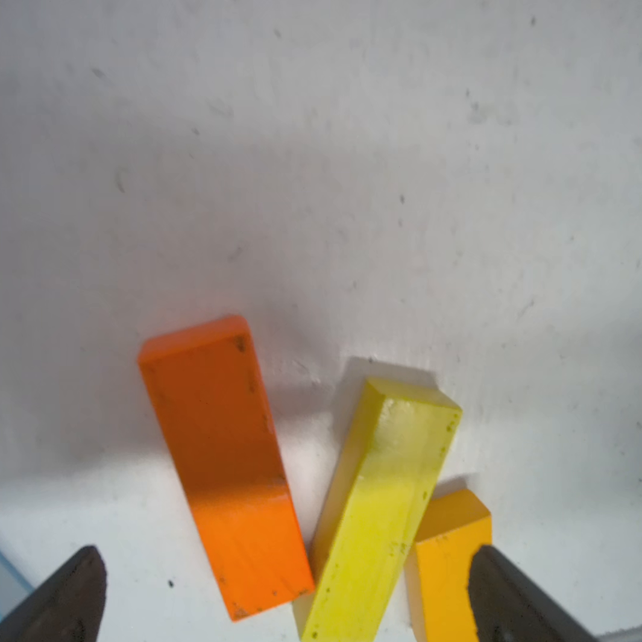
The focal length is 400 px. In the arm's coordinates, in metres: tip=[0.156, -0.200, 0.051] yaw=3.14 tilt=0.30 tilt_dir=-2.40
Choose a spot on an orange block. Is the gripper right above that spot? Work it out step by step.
Orange block: at (219, 454)
Where the gripper would land: (248, 495)
Error right in the picture ≈ -0.008 m
Error up in the picture ≈ 0.013 m
Picture right, in the arm's axes = (cos(yaw), sin(yaw)) = (cos(3.14), sin(3.14)) = (-1.000, 0.002)
Picture up, in the arm's axes = (-sin(yaw), cos(yaw)) = (-0.002, -1.000)
Move = error right · picture right + error up · picture up = -0.008 · (-1.000, 0.002) + 0.013 · (-0.002, -1.000) = (0.008, -0.013) m
New position = tip + move = (0.156, -0.200) + (0.008, -0.013) = (0.164, -0.213) m
Distance to move = √(0.008² + (-0.013)²) = 0.015 m
Lined up (within 0.02 m)? 0.015 < 0.02, so yes
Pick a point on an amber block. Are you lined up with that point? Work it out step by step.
Amber block: at (446, 568)
Where the gripper would land: (248, 495)
Error right in the picture ≈ 0.071 m
Error up in the picture ≈ -0.042 m
Picture right, in the arm's axes = (cos(yaw), sin(yaw)) = (cos(3.14), sin(3.14)) = (-1.000, 0.002)
Picture up, in the arm's axes = (-sin(yaw), cos(yaw)) = (-0.002, -1.000)
Move = error right · picture right + error up · picture up = 0.071 · (-1.000, 0.002) + (-0.042) · (-0.002, -1.000) = (-0.071, 0.042) m
New position = tip + move = (0.156, -0.200) + (-0.071, 0.042) = (0.085, -0.158) m
Distance to move = √((-0.071)² + 0.042²) = 0.082 m
Lined up (within 0.02 m)? 0.082 ≥ 0.02, so no
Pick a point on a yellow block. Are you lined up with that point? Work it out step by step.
Yellow block: at (381, 505)
Where the gripper would land: (248, 495)
Error right in the picture ≈ 0.044 m
Error up in the picture ≈ -0.013 m
Picture right, in the arm's axes = (cos(yaw), sin(yaw)) = (cos(3.14), sin(3.14)) = (-1.000, 0.002)
Picture up, in the arm's axes = (-sin(yaw), cos(yaw)) = (-0.002, -1.000)
Move = error right · picture right + error up · picture up = 0.044 · (-1.000, 0.002) + (-0.013) · (-0.002, -1.000) = (-0.044, 0.013) m
New position = tip + move = (0.156, -0.200) + (-0.044, 0.013) = (0.112, -0.187) m
Distance to move = √((-0.044)² + 0.013²) = 0.046 m
Lined up (within 0.02 m)? 0.046 ≥ 0.02, so no
